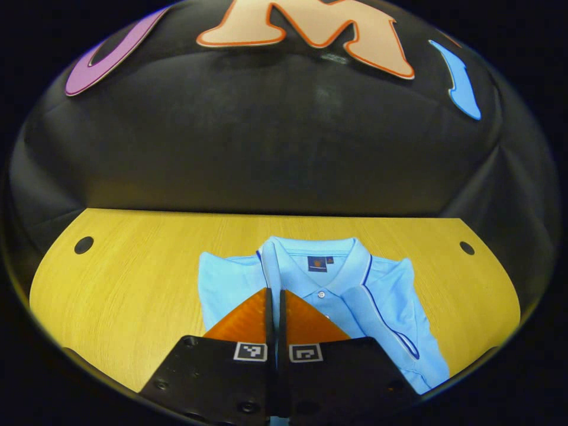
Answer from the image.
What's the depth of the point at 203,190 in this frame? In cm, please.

29.2 cm.

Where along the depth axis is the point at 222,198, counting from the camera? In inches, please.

12.1 in.

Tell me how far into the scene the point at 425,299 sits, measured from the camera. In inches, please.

7.3 in.

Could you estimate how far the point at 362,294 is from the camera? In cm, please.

18.4 cm.

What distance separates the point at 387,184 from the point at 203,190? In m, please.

0.325 m.

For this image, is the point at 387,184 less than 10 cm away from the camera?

No.

